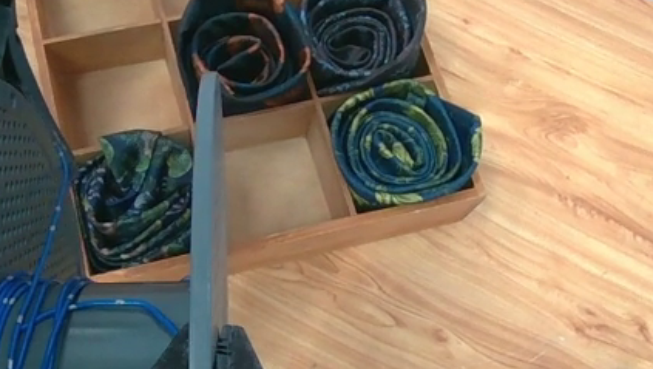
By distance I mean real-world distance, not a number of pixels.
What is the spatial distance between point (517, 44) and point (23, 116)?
43.8cm

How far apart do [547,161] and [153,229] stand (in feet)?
0.963

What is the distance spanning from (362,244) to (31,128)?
298 millimetres

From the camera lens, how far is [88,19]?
49.7cm

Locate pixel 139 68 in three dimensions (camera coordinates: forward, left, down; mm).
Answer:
(487, 138, -85)

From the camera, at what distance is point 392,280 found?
0.458 meters

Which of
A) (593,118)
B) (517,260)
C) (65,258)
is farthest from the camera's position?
(593,118)

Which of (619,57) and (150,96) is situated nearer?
(150,96)

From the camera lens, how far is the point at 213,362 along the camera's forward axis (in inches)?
4.39

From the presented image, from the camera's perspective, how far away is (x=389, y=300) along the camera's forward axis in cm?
45.3

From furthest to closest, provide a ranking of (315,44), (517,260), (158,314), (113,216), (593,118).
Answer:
1. (593,118)
2. (517,260)
3. (315,44)
4. (113,216)
5. (158,314)

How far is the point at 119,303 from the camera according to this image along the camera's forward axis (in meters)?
0.171

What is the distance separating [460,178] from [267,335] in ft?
0.516

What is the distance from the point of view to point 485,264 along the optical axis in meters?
0.474

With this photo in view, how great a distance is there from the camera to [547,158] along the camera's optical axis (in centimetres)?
51.4

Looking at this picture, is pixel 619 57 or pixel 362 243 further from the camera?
pixel 619 57

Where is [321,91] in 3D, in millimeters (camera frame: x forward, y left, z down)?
(444, 5, -59)

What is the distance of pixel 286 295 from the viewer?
1.452 ft

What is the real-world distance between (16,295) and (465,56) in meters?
0.434

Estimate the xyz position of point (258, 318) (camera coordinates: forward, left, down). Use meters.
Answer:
(0.433, 0.045, 0.089)

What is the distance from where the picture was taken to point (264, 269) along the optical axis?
447 millimetres

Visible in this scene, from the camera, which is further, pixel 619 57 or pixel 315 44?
pixel 619 57

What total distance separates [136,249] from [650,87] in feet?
1.347
